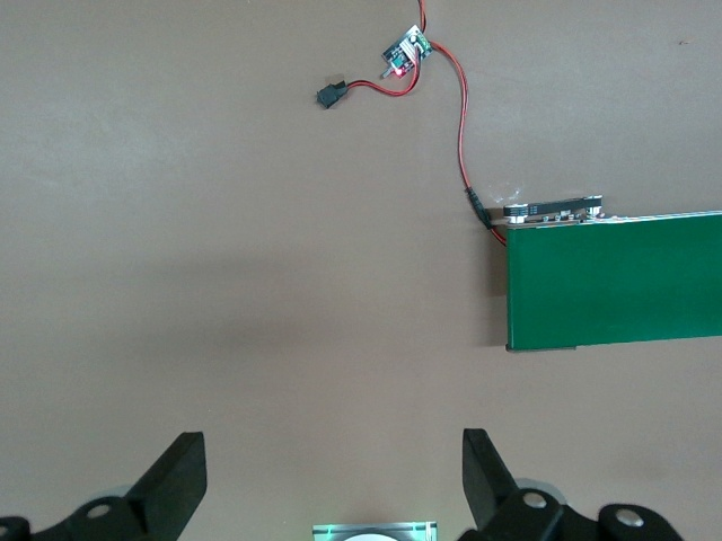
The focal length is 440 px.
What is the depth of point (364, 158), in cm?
55.1
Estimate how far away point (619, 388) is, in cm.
61.4
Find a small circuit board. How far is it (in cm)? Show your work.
Location: (412, 45)
Edge pixels: (381, 75), (424, 37)
Apparent size = sqrt((424 - 381)**2 + (75 - 37)**2) = 57 px
Actual size ~ 6.5 cm
Depth = focal length * actual size / apparent size = 440 * 6.5 / 57 = 50.2 cm
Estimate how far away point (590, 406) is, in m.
0.621
